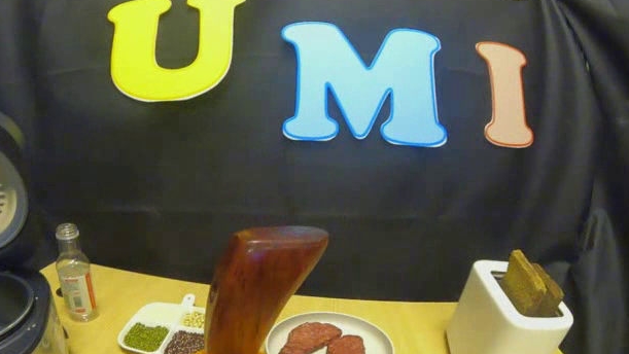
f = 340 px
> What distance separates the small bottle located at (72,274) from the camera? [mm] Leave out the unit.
412
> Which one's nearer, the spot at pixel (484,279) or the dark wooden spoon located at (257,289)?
dark wooden spoon located at (257,289)
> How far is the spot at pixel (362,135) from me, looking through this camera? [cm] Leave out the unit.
71.7
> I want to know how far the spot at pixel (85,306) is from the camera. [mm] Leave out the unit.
429
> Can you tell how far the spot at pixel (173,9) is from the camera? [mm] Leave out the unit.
649
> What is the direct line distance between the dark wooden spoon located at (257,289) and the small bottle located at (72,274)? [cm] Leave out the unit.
51.6
